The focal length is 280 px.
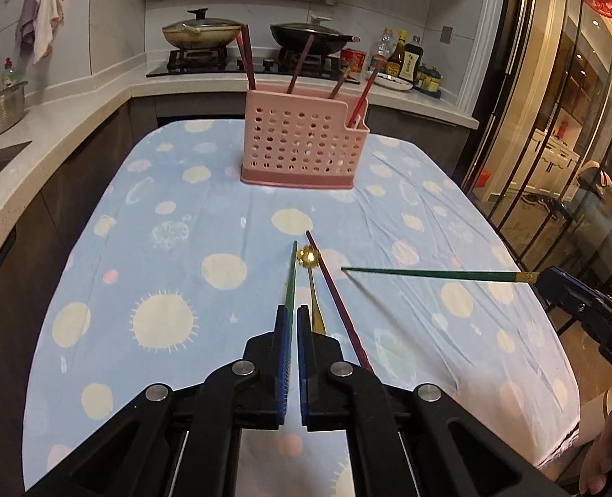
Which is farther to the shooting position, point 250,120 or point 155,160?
point 155,160

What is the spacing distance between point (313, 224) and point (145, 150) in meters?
0.359

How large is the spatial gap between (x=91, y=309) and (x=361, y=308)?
0.939ft

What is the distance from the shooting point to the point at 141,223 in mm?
318

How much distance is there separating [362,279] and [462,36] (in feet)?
4.379

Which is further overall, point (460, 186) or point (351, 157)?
point (460, 186)

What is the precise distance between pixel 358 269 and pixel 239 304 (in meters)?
0.144

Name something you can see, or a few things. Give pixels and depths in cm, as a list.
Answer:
- pink basket (302,144): 38.4 cm
- cloth (183,236): 31.7 cm

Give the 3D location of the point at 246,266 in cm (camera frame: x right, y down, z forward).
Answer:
(-6.5, 2.0, 30.5)

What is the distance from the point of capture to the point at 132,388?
0.604 feet

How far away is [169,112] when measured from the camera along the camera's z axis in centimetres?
74.0

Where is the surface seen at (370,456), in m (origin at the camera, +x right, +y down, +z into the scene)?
(0.014, 0.044, 0.047)

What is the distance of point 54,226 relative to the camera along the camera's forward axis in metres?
0.373

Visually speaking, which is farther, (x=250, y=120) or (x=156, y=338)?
(x=250, y=120)

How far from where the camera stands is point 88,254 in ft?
0.874

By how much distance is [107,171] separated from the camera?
1.960ft

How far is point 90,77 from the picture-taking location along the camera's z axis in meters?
0.557

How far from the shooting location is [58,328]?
195 millimetres
